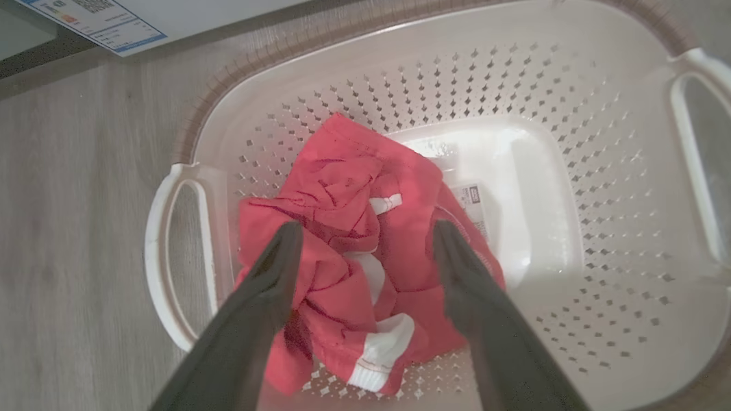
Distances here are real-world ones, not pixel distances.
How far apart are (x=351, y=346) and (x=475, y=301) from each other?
15.1 centimetres

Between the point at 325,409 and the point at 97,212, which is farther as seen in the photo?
the point at 97,212

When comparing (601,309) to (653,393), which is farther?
(601,309)

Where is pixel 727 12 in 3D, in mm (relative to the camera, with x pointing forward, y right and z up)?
(273, 337, 179)

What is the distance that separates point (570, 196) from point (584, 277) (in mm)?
66

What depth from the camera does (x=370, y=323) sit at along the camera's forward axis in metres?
0.223

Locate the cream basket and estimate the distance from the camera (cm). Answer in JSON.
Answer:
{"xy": [627, 159], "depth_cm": 19.7}

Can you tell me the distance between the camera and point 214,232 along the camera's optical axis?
9.06 inches

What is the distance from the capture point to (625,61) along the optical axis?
167 mm

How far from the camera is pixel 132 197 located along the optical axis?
44.3 centimetres

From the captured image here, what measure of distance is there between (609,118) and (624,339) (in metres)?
0.139

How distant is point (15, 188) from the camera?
0.514 m

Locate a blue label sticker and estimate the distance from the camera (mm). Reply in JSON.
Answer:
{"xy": [87, 8], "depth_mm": 281}

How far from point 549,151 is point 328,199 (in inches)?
7.54

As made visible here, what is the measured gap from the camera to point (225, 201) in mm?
241

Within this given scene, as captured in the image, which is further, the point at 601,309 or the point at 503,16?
the point at 601,309

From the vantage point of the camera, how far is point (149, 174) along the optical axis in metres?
0.436

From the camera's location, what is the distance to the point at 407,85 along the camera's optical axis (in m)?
0.232

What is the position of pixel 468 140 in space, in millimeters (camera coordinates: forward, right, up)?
(309, 97, 61)
